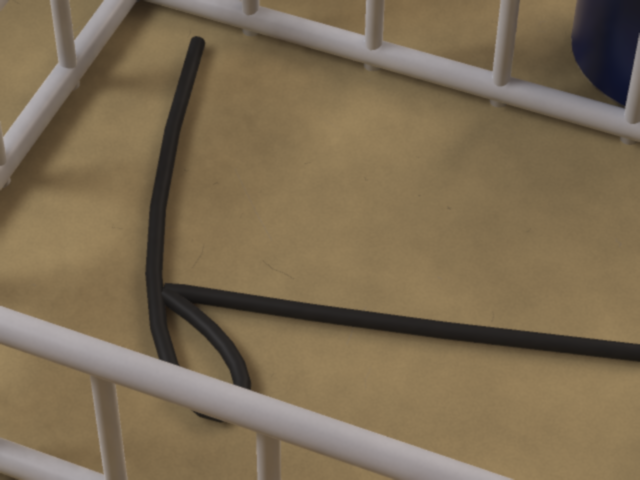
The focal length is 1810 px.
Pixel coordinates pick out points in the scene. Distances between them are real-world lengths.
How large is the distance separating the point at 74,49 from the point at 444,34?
13.3cm

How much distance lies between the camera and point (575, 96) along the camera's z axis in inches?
24.26

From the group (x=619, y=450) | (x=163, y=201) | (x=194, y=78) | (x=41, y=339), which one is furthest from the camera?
(x=194, y=78)

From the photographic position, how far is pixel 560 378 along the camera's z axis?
551mm

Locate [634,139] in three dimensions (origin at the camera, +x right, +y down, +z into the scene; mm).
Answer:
(106, -34, 612)

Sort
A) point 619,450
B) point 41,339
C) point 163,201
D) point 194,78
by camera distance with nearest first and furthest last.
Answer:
point 41,339, point 619,450, point 163,201, point 194,78

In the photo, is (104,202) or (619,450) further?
(104,202)

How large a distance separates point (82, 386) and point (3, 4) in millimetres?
120

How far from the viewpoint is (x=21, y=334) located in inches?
18.31

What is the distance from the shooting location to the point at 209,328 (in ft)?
1.822

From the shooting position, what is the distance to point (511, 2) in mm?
592

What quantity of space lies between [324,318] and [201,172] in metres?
0.077

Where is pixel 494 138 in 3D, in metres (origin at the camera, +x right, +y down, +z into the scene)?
(0.060, -0.035, 0.618)

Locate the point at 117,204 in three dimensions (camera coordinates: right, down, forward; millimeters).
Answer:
(-67, -12, 596)

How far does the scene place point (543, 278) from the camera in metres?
0.577

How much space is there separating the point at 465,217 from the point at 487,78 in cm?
5.7

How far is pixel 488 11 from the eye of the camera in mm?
661

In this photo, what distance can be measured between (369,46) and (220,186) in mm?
76

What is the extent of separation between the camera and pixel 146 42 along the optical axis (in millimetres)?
648

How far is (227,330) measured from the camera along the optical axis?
0.562 metres

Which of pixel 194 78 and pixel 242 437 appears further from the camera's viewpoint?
pixel 194 78
